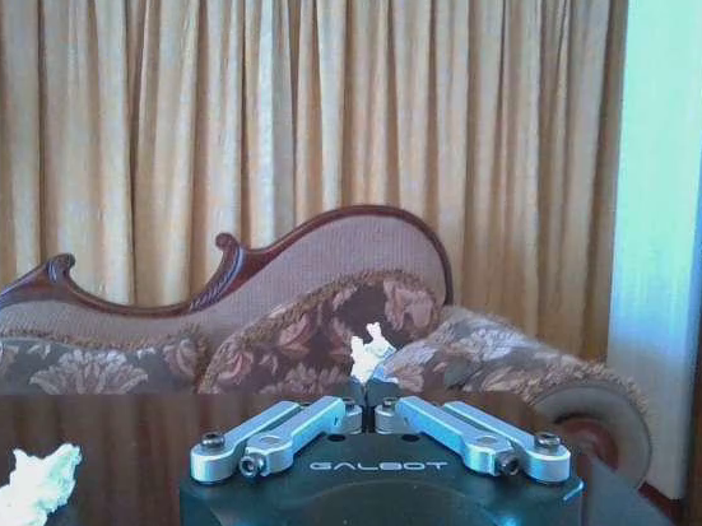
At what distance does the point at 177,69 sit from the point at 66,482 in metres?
2.16

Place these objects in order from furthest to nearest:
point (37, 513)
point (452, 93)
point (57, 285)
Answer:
point (452, 93) → point (57, 285) → point (37, 513)

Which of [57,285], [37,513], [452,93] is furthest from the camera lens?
[452,93]

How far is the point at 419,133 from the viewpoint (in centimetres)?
234.2

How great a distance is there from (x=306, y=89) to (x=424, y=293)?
119.9 cm

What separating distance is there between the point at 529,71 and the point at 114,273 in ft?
6.93

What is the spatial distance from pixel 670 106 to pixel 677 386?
95.4 cm

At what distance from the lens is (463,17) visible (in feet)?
7.62

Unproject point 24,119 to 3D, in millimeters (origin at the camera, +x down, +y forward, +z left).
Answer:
(-622, 2109, 1407)

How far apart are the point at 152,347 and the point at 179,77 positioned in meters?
1.27

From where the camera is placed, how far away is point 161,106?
7.205 ft

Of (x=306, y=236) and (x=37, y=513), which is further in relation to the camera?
(x=306, y=236)

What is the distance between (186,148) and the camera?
219.9 cm

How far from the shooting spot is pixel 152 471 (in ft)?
1.32

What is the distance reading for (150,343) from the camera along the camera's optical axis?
1550mm

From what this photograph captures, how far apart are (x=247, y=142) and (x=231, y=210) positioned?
31.6 centimetres

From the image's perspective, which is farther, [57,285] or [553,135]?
[553,135]

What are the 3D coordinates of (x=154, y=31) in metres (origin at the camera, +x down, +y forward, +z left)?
(-1.012, 2.161, 0.855)

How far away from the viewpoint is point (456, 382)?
3.793 ft

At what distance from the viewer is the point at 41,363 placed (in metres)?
1.41

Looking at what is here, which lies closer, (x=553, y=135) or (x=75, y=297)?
(x=75, y=297)

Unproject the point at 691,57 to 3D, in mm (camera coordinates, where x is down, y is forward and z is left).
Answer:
(-667, 1657, -1106)

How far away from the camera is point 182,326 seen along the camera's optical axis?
1.59 meters
